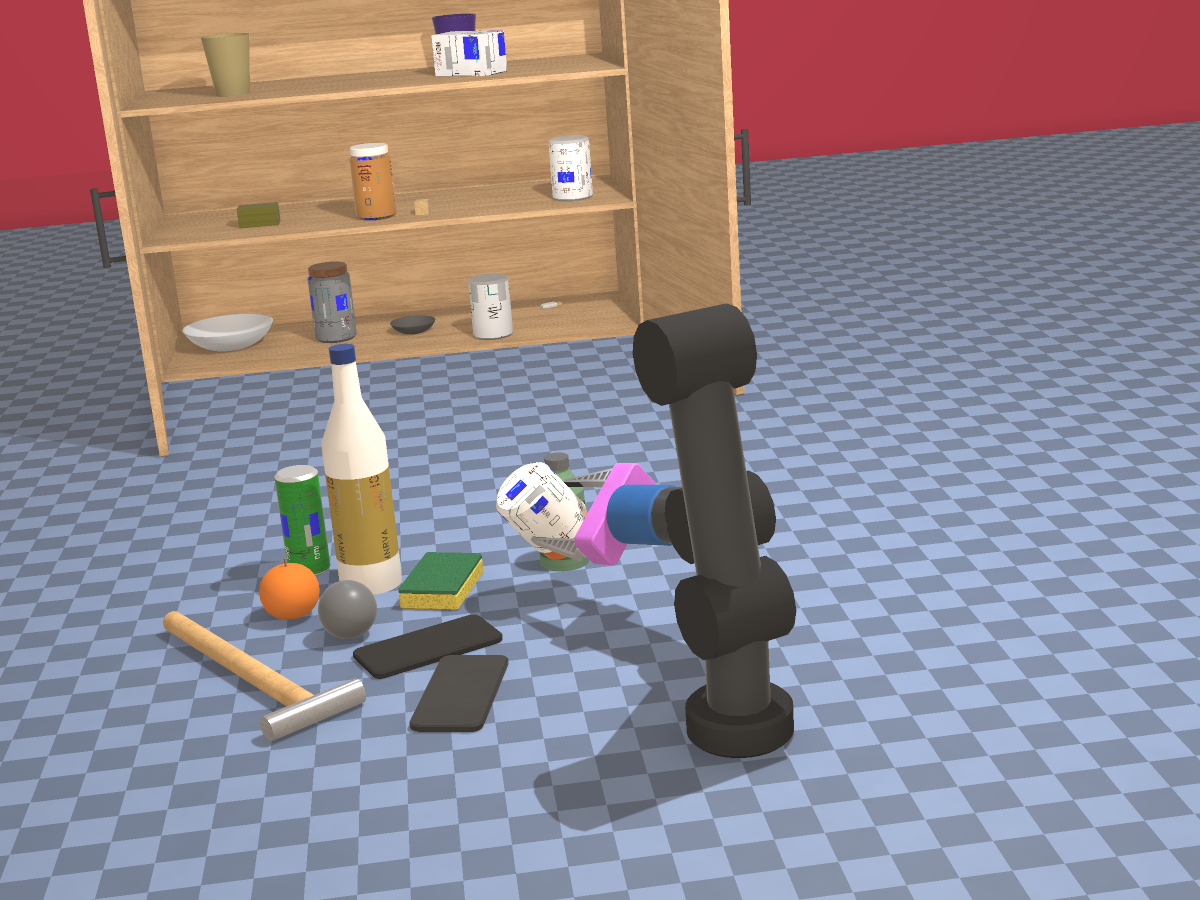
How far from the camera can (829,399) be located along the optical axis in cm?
255.4

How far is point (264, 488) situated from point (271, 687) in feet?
2.25

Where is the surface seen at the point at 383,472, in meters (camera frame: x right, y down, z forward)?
(-0.257, 0.027, 1.930)

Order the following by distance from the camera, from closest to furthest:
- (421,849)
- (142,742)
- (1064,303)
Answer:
(421,849)
(142,742)
(1064,303)

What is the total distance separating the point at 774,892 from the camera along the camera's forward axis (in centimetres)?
133.4

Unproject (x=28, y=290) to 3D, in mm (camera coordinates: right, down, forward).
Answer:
(-1311, -366, 3721)

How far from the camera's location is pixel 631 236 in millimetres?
2989

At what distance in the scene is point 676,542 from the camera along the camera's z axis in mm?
1690

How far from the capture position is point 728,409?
1.49 metres

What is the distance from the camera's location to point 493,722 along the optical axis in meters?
1.64

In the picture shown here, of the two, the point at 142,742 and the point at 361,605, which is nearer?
the point at 142,742

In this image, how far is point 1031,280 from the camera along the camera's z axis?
3172mm

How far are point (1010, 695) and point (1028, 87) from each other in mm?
3464

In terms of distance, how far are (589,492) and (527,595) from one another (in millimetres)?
339

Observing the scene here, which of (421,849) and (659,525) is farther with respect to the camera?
(659,525)

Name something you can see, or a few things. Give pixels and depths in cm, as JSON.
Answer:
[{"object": "hammer", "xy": [269, 681], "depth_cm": 171.1}, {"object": "bottle", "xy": [359, 483], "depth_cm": 191.2}]

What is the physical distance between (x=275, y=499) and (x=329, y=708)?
2.269 ft

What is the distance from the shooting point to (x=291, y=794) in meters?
1.53
